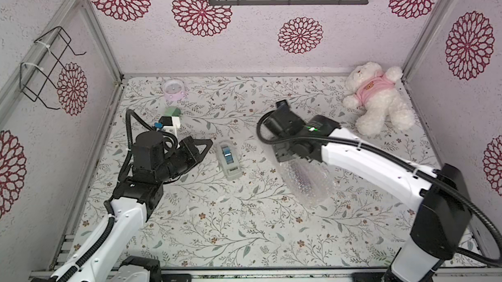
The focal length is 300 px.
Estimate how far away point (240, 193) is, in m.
0.92
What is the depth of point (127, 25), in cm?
109.9
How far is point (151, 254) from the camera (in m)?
0.81
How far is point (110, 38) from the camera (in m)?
1.14
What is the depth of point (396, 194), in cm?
49.5
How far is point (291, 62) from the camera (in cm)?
125.0
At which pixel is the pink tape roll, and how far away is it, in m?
(175, 92), 1.151 m
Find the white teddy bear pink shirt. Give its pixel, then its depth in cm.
(373, 90), 107.0 cm
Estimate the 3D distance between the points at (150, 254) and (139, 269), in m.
0.18
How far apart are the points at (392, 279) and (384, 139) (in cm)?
48.5
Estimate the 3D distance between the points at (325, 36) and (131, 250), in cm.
95.3
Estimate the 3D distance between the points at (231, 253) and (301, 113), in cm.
54.0
